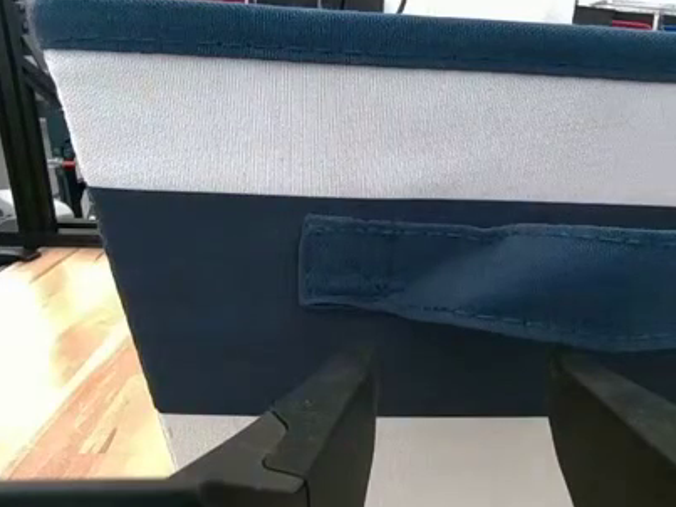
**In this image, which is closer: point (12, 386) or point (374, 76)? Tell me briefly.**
Checking point (12, 386) against point (374, 76), the one with less depth is point (374, 76).

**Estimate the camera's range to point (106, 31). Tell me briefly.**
Point (106, 31) sits 0.094 meters from the camera.

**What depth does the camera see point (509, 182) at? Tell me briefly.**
The distance from the camera to point (509, 182) is 0.100 meters.

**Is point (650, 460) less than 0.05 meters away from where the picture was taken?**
No.

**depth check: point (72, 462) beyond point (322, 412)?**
Yes.

